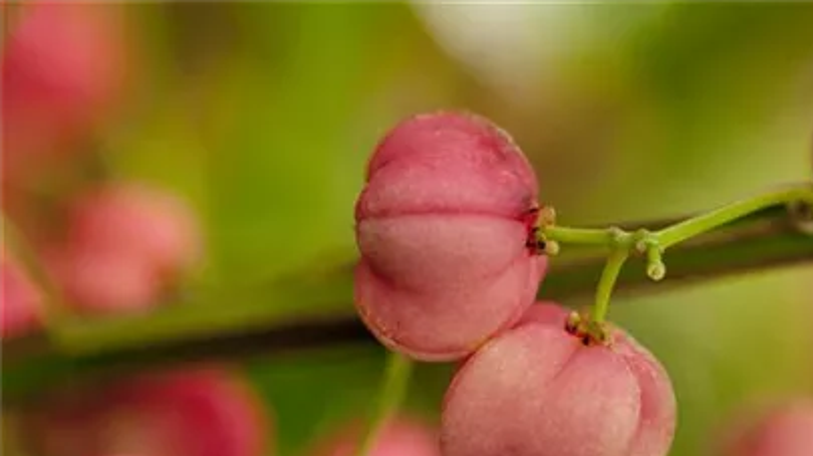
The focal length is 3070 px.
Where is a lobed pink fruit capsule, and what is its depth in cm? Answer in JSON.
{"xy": [446, 236], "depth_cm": 15.2}
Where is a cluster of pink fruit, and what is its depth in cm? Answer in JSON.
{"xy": [500, 334], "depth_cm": 15.2}
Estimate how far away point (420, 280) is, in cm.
15.2
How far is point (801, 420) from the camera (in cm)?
20.1
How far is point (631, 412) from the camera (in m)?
0.149
